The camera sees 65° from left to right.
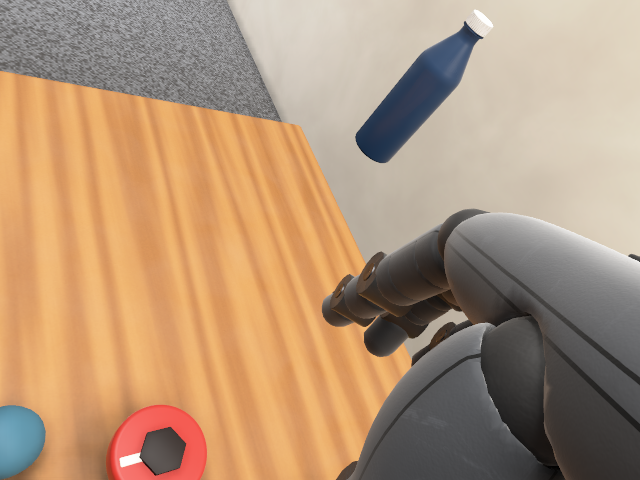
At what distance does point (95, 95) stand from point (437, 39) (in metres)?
1.18

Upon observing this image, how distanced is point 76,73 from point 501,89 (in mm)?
1304

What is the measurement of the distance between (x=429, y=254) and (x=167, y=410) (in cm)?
28.0

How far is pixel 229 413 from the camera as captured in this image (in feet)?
1.37

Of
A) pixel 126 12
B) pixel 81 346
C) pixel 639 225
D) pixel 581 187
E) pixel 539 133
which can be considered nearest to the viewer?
pixel 81 346

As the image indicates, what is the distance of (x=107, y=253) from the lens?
0.45 metres

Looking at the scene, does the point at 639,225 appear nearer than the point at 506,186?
Yes

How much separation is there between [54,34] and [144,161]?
57.18 inches

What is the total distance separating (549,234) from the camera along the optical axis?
100 mm

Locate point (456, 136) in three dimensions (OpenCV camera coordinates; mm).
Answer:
(388, -294, 1419)

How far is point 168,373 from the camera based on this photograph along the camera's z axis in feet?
1.35

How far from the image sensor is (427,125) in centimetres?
149.9

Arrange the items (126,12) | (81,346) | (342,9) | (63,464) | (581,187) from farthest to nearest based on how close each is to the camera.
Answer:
(126,12) > (342,9) > (581,187) > (81,346) > (63,464)

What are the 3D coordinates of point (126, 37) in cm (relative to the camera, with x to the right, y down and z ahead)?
(-71.9, -75.2, 185.4)

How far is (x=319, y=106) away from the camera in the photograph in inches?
74.53

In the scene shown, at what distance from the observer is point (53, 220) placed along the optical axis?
435 millimetres

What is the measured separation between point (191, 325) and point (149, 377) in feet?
0.20

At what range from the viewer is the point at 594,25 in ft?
3.72

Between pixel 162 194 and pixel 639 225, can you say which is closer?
pixel 162 194

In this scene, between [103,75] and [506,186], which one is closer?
[506,186]

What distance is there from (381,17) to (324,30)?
29.7 cm

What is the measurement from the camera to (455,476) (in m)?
0.08

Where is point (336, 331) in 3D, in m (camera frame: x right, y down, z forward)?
(0.018, 0.099, 0.538)
